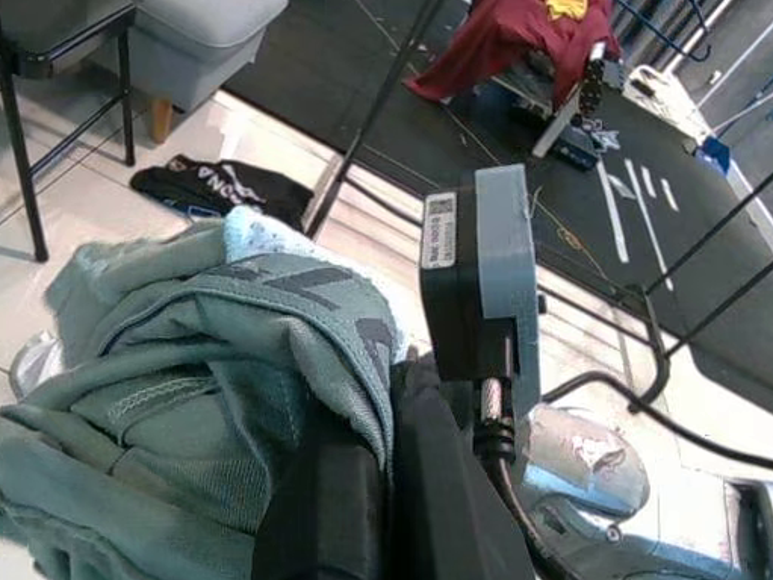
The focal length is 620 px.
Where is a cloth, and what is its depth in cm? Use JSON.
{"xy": [194, 187], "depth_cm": 140.5}
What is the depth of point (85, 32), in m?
1.01
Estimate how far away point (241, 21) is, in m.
1.40
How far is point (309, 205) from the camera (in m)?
1.59
